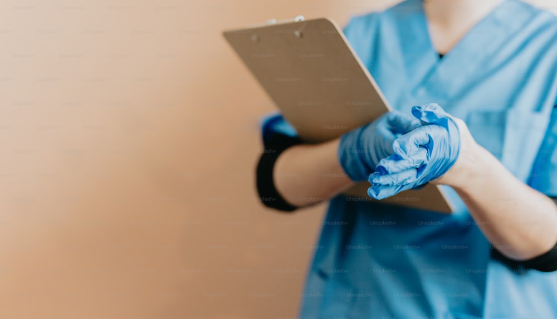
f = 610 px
(1) Let me know the depth of the blue nitrile glove @ (418, 154).
Solution: 614 millimetres.
(2) What's the physical length of the clipboard?
Solution: 321 millimetres.
(3) Please tell me the depth of the clipboard as seen from the camera.
Solution: 749 millimetres.
